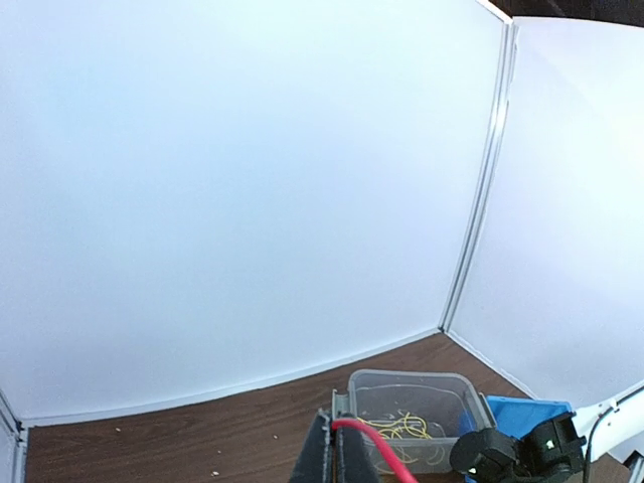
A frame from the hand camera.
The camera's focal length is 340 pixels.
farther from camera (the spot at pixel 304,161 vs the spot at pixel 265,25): the spot at pixel 304,161
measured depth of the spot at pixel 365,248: 73.9cm
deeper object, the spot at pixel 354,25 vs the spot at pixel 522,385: the spot at pixel 522,385
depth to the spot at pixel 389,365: 82.2cm
